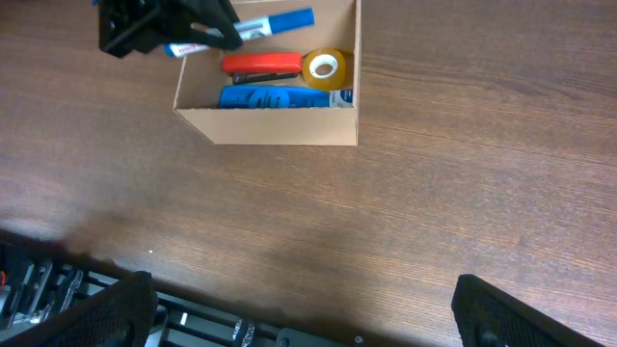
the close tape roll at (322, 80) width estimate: 6 cm
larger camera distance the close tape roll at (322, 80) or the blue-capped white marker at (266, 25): The close tape roll
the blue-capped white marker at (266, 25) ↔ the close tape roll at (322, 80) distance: 14 cm
